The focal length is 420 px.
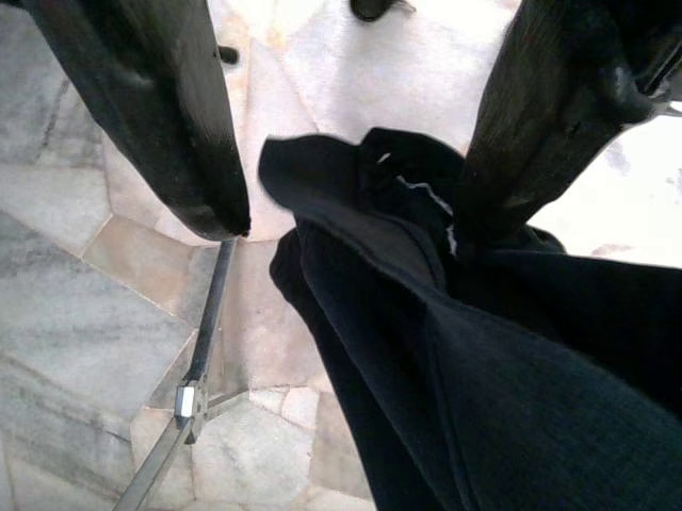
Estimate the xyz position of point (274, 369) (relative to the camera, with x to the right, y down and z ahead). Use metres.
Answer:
(-0.131, 0.214, 0.861)

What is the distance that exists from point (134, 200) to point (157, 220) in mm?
51

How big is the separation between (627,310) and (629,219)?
795mm

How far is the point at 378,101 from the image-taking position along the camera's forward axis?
0.693m

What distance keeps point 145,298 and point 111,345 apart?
0.133 metres

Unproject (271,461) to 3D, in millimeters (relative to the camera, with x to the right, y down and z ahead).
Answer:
(-150, 436, 939)

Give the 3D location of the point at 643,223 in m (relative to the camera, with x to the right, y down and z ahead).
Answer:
(0.534, -0.071, 0.745)

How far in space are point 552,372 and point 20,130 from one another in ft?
2.961

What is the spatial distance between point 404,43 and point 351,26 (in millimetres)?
87

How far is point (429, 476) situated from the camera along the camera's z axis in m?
0.092

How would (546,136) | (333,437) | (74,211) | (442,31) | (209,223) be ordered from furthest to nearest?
(333,437) → (74,211) → (442,31) → (209,223) → (546,136)

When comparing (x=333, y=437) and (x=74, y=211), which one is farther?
(x=333, y=437)

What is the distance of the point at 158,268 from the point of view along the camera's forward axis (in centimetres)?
79.8

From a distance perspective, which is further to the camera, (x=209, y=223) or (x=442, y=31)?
(x=442, y=31)

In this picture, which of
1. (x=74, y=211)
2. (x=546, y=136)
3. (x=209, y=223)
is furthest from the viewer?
(x=74, y=211)

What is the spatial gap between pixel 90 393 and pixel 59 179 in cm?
44.4

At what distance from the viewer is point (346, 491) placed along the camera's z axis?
964 mm

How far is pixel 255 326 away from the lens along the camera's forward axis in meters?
0.830

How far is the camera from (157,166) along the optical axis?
0.066 meters

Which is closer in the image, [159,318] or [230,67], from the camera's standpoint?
[230,67]

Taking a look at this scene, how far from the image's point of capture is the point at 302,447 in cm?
92.5

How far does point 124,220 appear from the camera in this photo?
769 millimetres

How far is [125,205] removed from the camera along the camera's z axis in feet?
2.494
